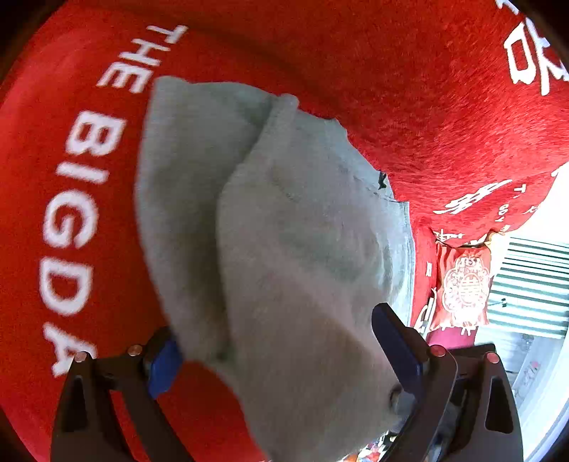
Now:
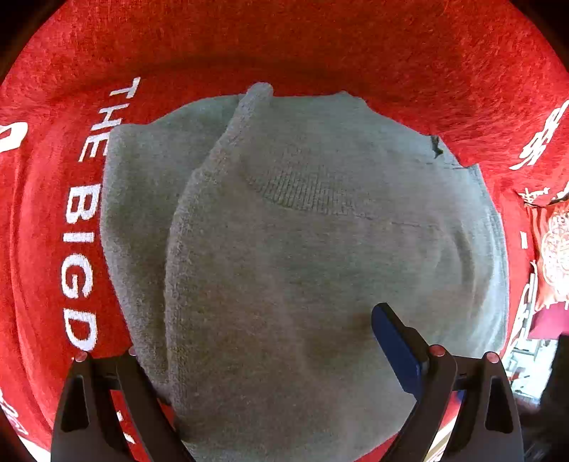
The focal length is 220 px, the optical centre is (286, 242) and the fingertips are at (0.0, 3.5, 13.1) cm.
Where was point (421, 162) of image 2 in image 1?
[371, 191]
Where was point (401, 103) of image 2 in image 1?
[372, 143]
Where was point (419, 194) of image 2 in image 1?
[367, 215]
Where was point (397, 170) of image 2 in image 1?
[358, 194]
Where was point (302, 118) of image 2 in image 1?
[311, 135]
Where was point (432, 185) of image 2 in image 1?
[375, 210]
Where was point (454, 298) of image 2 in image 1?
[375, 293]
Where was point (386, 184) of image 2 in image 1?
[350, 203]
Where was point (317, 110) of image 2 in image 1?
[320, 131]
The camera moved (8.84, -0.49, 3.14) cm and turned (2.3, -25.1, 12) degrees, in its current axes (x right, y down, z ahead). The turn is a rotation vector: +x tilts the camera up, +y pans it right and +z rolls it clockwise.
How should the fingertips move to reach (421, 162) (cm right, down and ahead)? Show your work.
In image 1: (371, 191)
Lens distortion: too large to triangulate
Estimated depth: about 19.0 cm
Right of the camera: about 14.4 cm
Down from the camera: about -8.5 cm
Offset = (right, down, depth) - fingertips = (14.4, -8.5, 19.0) - (0.0, 3.5, 13.1) = (14.4, -12.0, 5.9) cm
Between the fingers? no
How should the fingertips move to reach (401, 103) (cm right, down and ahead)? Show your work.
In image 1: (372, 143)
Lens distortion: too large to triangulate
Estimated depth: about 17.2 cm
Right of the camera: about 12.0 cm
Down from the camera: about -14.5 cm
Offset = (right, down, depth) - fingertips = (12.0, -14.5, 17.2) - (0.0, 3.5, 13.1) = (12.0, -18.0, 4.1) cm
Between the fingers? no
